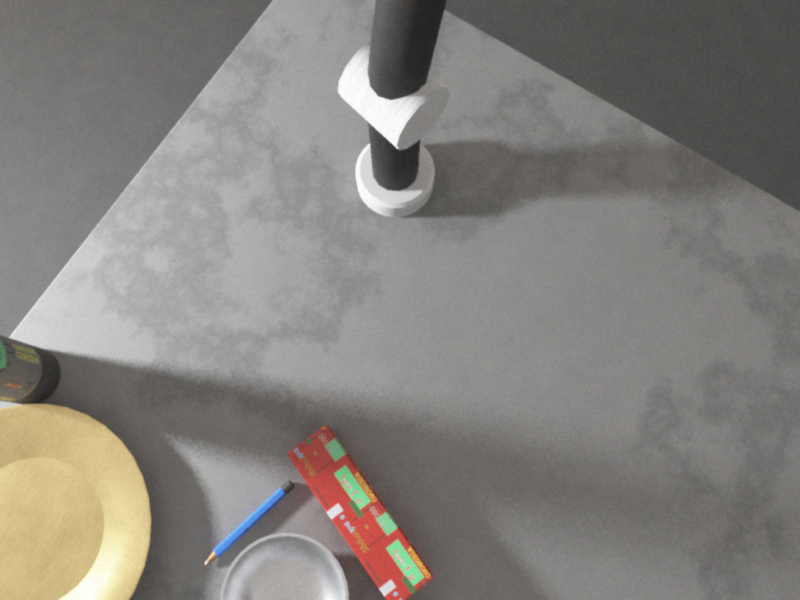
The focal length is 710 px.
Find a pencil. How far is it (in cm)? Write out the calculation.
Location: (251, 521)
Opposite edges: (205, 563), (292, 483)
Span in the image = sqrt((292 - 205)**2 + (563 - 483)**2) = 118 px
Physical span ~ 11.3 cm
Distance from the camera = focal length * physical span / span in the image = 710 * 11.3 / 118 = 68.0 cm
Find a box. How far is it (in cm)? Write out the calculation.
Location: (360, 515)
Opposite edges: (306, 439), (414, 592)
Span in the image = sqrt((414 - 306)**2 + (592 - 439)**2) = 187 px
Physical span ~ 17.4 cm
Distance from the camera = focal length * physical span / span in the image = 710 * 17.4 / 187 = 66.1 cm
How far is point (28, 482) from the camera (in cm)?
71.4
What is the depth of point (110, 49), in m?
1.529
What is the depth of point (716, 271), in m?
0.767
